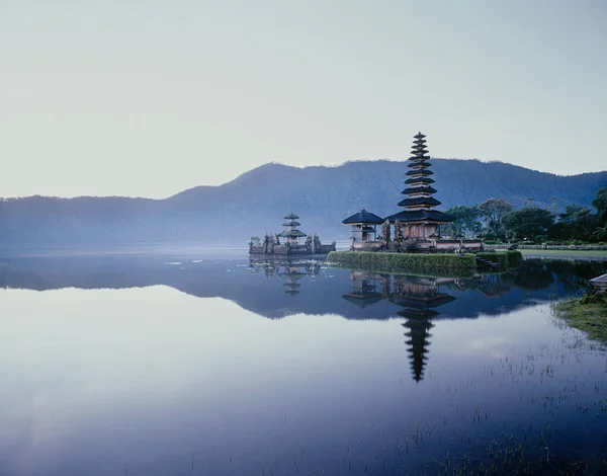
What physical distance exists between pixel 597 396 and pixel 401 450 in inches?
211

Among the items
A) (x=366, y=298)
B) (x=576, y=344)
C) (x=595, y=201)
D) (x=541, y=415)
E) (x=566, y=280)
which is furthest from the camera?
(x=595, y=201)

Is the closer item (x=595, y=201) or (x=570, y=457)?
(x=570, y=457)

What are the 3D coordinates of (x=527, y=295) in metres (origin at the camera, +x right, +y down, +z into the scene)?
(13.73, 3.50, 25.64)

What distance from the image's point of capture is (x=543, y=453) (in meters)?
7.33

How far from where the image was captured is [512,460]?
7176mm

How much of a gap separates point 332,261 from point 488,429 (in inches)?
2026

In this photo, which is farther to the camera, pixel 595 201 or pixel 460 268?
pixel 595 201

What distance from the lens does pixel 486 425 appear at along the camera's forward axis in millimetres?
8469

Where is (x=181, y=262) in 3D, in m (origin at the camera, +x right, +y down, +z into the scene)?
(-20.83, 4.24, 71.50)

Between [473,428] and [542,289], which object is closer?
[473,428]

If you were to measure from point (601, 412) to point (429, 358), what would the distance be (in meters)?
5.08

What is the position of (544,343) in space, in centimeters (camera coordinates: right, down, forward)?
(831, 364, 1441)

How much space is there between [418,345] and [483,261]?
3039cm

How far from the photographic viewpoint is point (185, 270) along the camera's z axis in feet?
178

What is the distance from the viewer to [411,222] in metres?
54.3

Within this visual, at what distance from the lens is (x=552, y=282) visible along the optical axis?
3097 centimetres

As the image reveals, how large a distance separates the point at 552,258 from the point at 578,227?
31179 mm

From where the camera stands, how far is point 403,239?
4844cm

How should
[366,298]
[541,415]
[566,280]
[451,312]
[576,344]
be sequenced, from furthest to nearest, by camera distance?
[566,280] → [366,298] → [451,312] → [576,344] → [541,415]

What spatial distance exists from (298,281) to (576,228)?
65.3 meters

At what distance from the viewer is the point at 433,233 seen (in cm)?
5291

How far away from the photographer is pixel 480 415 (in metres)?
8.96
